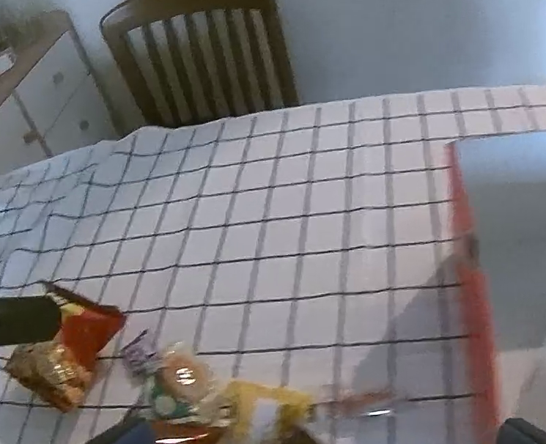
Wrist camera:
Which object has the greater depth, the surface at (467, 443) or the surface at (402, 137)? Use a full sentence. -> Between the surface at (467, 443) and the surface at (402, 137), the one lying at greater depth is the surface at (402, 137).
Please report the distance between the lens and the surface at (322, 358). Use a full sentence. -> The distance from the camera to the surface at (322, 358) is 38.4 centimetres.
From where this photo was taken, how far away is the surface at (223, 342)? Use a full sentence. -> The surface at (223, 342) has a depth from the camera of 42.0 centimetres.
Compute the depth of the surface at (184, 291) in camera coordinates. Use a full sentence. -> From the lens, the surface at (184, 291) is about 47.1 centimetres away.
Could you estimate how far the surface at (322, 167) is from the camera? Use a full sentence. -> The distance between the camera and the surface at (322, 167) comes out to 54.4 centimetres.
So how far away from us is the surface at (347, 151) in this picture? Use a full sentence. -> The image puts the surface at (347, 151) at a depth of 55.1 centimetres.
What's the straight distance from the surface at (402, 137) over to the surface at (223, 342)? Use a full sentence. -> The straight-line distance between the surface at (402, 137) and the surface at (223, 342) is 27.9 centimetres.
